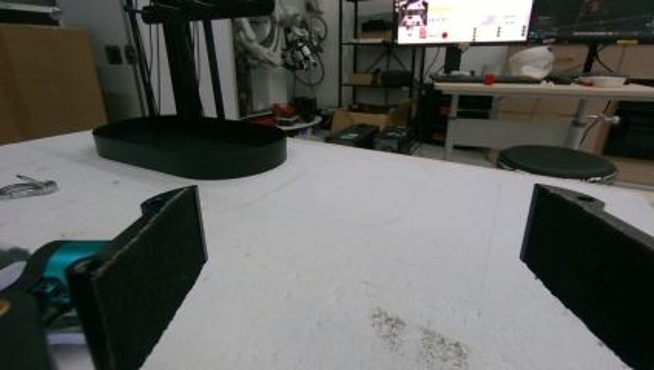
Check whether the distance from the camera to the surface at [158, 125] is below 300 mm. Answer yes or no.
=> No
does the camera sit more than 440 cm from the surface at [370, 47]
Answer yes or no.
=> No
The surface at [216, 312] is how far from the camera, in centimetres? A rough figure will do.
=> About 18 cm
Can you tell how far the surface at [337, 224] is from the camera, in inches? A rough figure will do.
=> About 11 in
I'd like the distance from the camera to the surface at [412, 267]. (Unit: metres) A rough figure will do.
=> About 0.22 m
